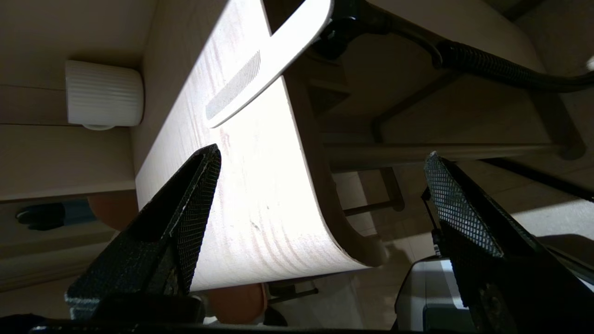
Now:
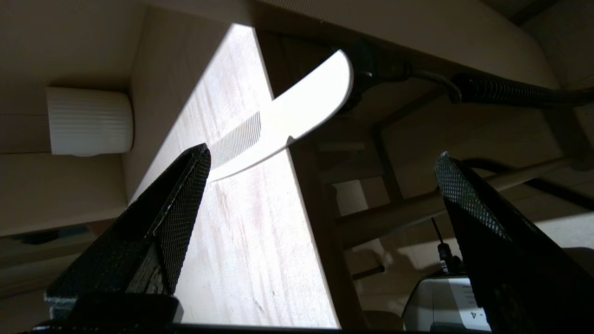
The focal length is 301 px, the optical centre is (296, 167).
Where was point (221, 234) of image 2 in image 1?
[224, 172]
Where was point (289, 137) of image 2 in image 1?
[284, 63]
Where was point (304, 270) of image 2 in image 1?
[294, 177]
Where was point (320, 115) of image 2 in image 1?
[308, 37]
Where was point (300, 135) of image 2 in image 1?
[292, 59]
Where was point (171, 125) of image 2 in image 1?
[180, 87]
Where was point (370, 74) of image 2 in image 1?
[353, 18]
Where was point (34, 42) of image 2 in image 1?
[58, 15]
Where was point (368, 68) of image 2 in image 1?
[352, 13]
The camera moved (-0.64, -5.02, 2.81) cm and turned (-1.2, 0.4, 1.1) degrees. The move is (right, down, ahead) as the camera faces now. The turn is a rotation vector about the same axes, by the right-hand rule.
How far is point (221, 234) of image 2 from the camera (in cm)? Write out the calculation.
In image 1: (224, 172)
Lens distortion: small
Without the rotation = (224, 172) rotated by (1.2, -0.4, -1.1) degrees = (222, 167)
Disparity in y = 167 − 234 = -67 px
Pixels from centre = 167 − 167 = 0 px
Depth = (focal length × move down − pixels from centre × move ahead) / disparity = (301 × (-5.02) − 0 × 2.81) / (-67) = (-1511.02 − 0) / (-67) = -1511.02 / (-67) = 22.6 cm
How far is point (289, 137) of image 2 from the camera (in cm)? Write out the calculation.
In image 1: (284, 63)
Lens distortion: small
Without the rotation = (284, 63) rotated by (1.2, -0.4, -1.1) degrees = (280, 56)
Disparity in y = 56 − 137 = -81 px
Pixels from centre = 56 − 167 = -111 px
Depth = (focal length × move down − pixels from centre × move ahead) / disparity = (301 × (-5.02) − (-111) × 2.81) / (-81) = (-1511.02 − (-311.91)) / (-81) = -1199.11 / (-81) = 14.8 cm
